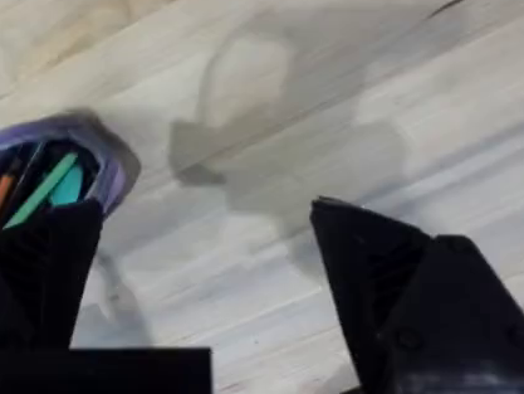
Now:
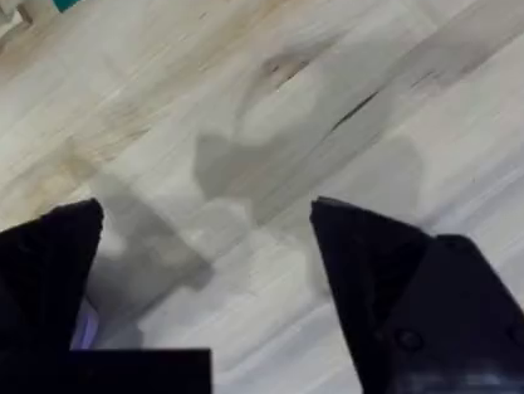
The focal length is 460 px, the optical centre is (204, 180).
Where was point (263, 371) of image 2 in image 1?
[291, 259]
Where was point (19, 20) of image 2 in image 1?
out of view
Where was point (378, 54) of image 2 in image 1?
out of view
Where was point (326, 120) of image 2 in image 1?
[427, 3]
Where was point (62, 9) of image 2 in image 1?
out of view
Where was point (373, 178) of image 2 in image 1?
[460, 78]
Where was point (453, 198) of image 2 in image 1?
out of view
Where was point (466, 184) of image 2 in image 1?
out of view
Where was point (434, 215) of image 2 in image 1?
[511, 130]
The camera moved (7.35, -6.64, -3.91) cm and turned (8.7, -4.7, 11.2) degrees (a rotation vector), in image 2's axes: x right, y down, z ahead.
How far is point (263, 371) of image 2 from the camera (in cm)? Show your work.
Match in image 1: (291, 259)
Lens distortion: small
Corrected for the turn = (291, 259) rotated by (-8.7, 4.7, -11.2) degrees = (356, 312)
Disparity in x = 356 - 263 = 93 px
Pixels from centre = 356 - 204 = 152 px
Depth = (focal length × move right - pixels from centre × move ahead) / disparity = (460 × 7.35 - 152 × (-3.91)) / 93 = (3381 - (-594.32)) / 93 = 3975.32 / 93 = 42.7 cm
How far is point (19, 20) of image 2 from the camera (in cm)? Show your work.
Match in image 1: out of view, so can't triangulate
Estimated depth ≈ 44.2 cm
